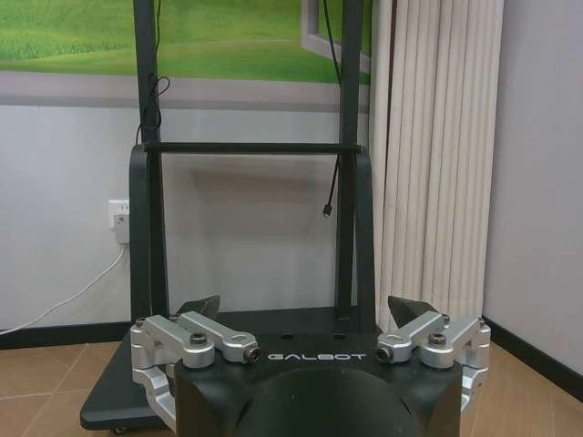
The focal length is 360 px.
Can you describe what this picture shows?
A black gripper with silver linkages faces a dark metal stand on wheels in a room with a tiled floor, pale vertical blinds and a green landscape picture on the wall.
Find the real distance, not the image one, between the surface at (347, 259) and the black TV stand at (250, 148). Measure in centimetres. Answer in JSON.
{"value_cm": 43.7}
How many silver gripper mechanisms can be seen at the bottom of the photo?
Two.
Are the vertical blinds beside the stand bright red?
No, the vertical blinds are a pale cream colour.
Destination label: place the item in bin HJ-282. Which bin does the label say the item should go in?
The item should go in bin HJ-282.
